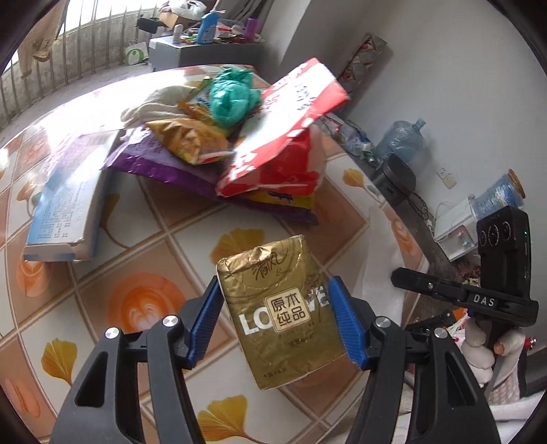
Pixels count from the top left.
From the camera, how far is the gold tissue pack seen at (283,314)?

About 10 cm from the camera.

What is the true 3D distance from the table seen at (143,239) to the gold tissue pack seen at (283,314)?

I get 13 cm.

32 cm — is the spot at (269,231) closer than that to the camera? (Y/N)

Y

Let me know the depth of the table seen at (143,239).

Looks like 15 cm.

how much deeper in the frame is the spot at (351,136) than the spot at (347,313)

114 cm, approximately.

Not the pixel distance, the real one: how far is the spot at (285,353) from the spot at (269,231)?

~12 cm

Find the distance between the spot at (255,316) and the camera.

Somewhere near 10 cm.

